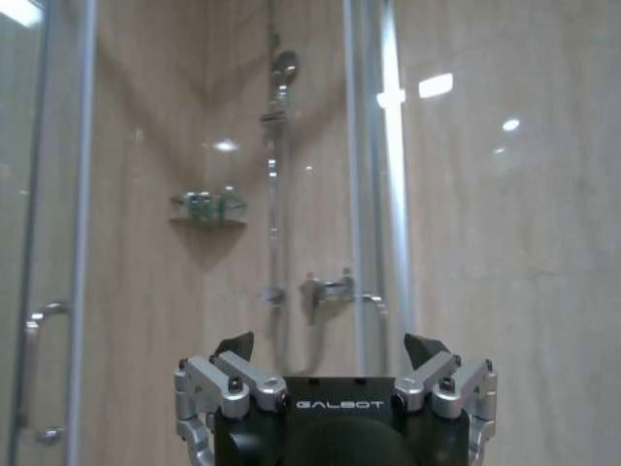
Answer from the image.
the spot at pixel x=157, y=201 depth estimate - 108cm
the spot at pixel x=164, y=417 depth estimate - 107cm
the spot at pixel x=486, y=20 depth estimate - 96cm
the spot at pixel x=414, y=192 depth estimate - 100cm
the spot at pixel x=225, y=180 depth estimate - 126cm
the spot at pixel x=177, y=38 depth estimate - 116cm
